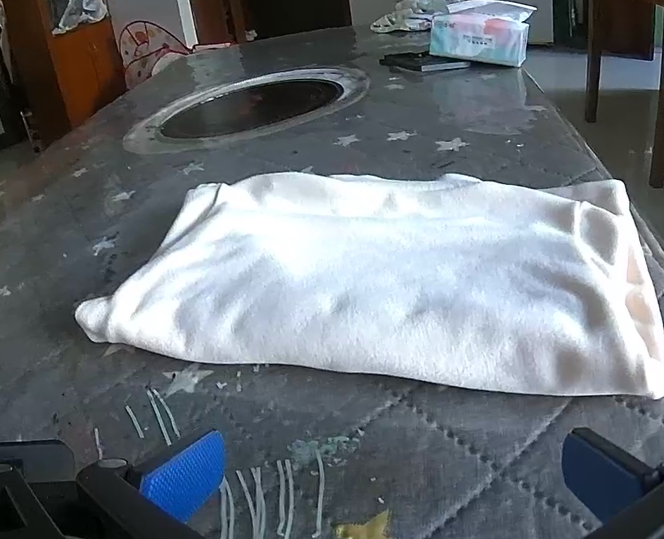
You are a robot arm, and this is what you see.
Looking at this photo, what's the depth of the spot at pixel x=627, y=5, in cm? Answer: Somewhere near 311.5 centimeters.
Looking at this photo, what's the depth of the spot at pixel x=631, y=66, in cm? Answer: Somewhere near 308.1 centimeters.
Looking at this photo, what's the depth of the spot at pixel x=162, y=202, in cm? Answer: Somewhere near 41.5 centimeters.
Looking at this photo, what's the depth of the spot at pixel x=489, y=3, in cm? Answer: Somewhere near 61.0 centimeters.
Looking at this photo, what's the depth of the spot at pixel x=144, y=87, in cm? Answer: Somewhere near 93.0 centimeters.
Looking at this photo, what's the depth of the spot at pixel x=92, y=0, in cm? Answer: Somewhere near 322.9 centimeters.
